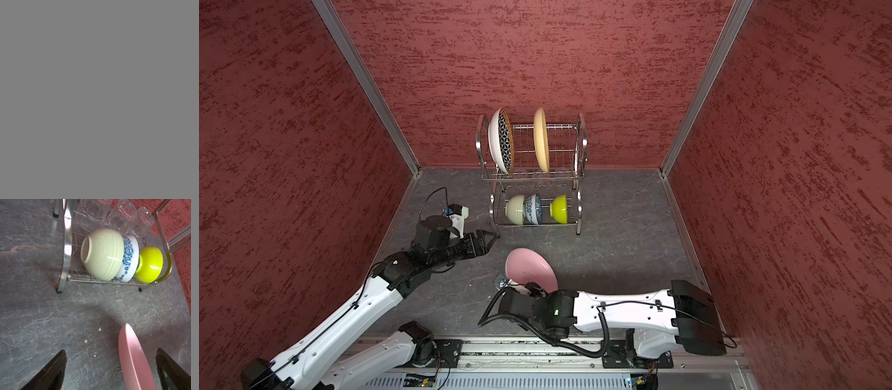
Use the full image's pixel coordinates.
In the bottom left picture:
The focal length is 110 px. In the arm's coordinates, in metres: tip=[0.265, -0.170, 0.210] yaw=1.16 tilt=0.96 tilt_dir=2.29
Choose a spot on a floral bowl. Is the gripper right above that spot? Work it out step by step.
Floral bowl: pixel (130, 259)
Where the gripper would land: (64, 345)
Error right in the picture: about 0.092 m
Error up in the picture: about 0.172 m
Picture right, in the arm's axes = (cos(yaw), sin(yaw)) = (cos(1.16), sin(1.16)) = (0.399, 0.917)
Picture up, in the arm's axes = (-sin(yaw), cos(yaw)) = (-0.917, 0.399)
Move = error right * picture right + error up * picture up = 0.092 * (0.399, 0.917) + 0.172 * (-0.917, 0.399) = (-0.121, 0.153) m
Target = tip + move = (0.265, -0.170) + (-0.121, 0.153) = (0.144, -0.017) m
Length of the move = sqrt((-0.121)^2 + 0.153^2) = 0.195 m
Lined up (within 0.02 m)? 0.195 >= 0.02, so no
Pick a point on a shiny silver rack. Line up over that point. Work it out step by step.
Shiny silver rack: pixel (68, 253)
Where the gripper would land: (64, 345)
Error right in the picture: about -0.040 m, after correcting for the viewing angle (in raw pixels, the point is right of the landing spot)
Error up in the picture: about 0.133 m
Picture right, in the arm's axes = (cos(yaw), sin(yaw)) = (cos(1.16), sin(1.16)) = (0.399, 0.917)
Picture up, in the arm's axes = (-sin(yaw), cos(yaw)) = (-0.917, 0.399)
Move = error right * picture right + error up * picture up = -0.040 * (0.399, 0.917) + 0.133 * (-0.917, 0.399) = (-0.138, 0.016) m
Target = tip + move = (0.265, -0.170) + (-0.138, 0.016) = (0.127, -0.154) m
Length of the move = sqrt((-0.138)^2 + 0.016^2) = 0.139 m
Already lined up (within 0.02 m)? 0.139 >= 0.02, so no
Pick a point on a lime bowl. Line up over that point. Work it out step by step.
Lime bowl: pixel (150, 264)
Where the gripper would land: (64, 345)
Error right in the picture: about 0.177 m
Error up in the picture: about 0.197 m
Picture right, in the arm's axes = (cos(yaw), sin(yaw)) = (cos(1.16), sin(1.16)) = (0.399, 0.917)
Picture up, in the arm's axes = (-sin(yaw), cos(yaw)) = (-0.917, 0.399)
Move = error right * picture right + error up * picture up = 0.177 * (0.399, 0.917) + 0.197 * (-0.917, 0.399) = (-0.110, 0.241) m
Target = tip + move = (0.265, -0.170) + (-0.110, 0.241) = (0.155, 0.071) m
Length of the move = sqrt((-0.110)^2 + 0.241^2) = 0.265 m
Already lined up (within 0.02 m)? 0.265 >= 0.02, so no
